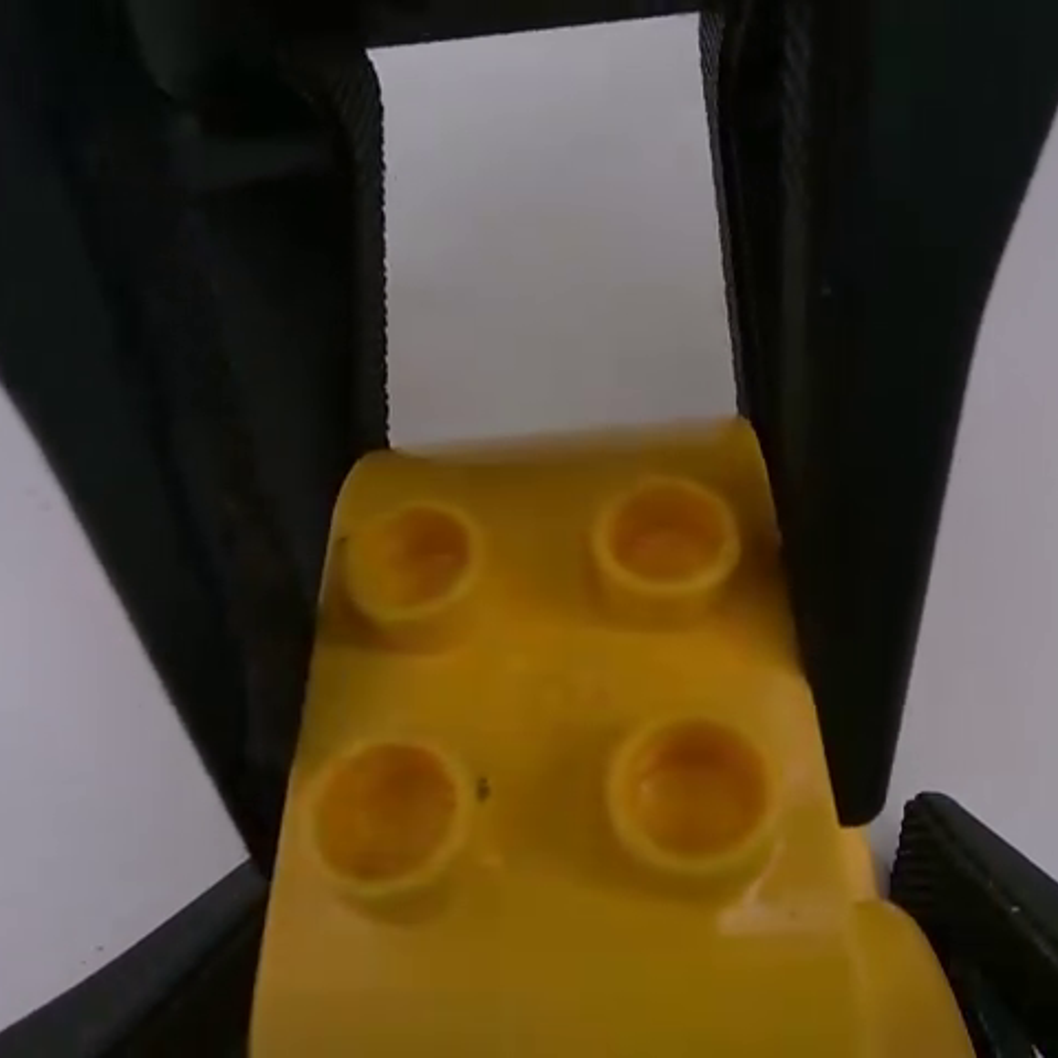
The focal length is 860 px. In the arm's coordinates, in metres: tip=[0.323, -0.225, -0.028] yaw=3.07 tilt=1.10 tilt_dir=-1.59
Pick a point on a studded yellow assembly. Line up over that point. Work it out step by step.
Studded yellow assembly: at (565, 686)
Where the gripper would land: (629, 849)
Gap right in the image ~ 0.001 m
Gap up in the image ~ -0.005 m (measured in the arm's xy plane; from this camera angle, the point appears above the landing spot)
Image right, in the arm's axes = (cos(yaw), sin(yaw)) = (cos(3.07), sin(3.07)) = (-0.997, 0.072)
Image up, in the arm's axes = (-sin(yaw), cos(yaw)) = (-0.072, -0.997)
Move = gap right * image right + gap up * image up = 0.001 * (-0.997, 0.072) + (-0.005) * (-0.072, -0.997) = (-0.001, 0.005) m
Target = tip + move = (0.323, -0.225) + (-0.001, 0.005) = (0.322, -0.220) m
Length of the move = sqrt((-0.001)**2 + 0.005**2) = 0.005 m
Lined up before moving (within 0.02 m)? 0.005 < 0.02, so yes
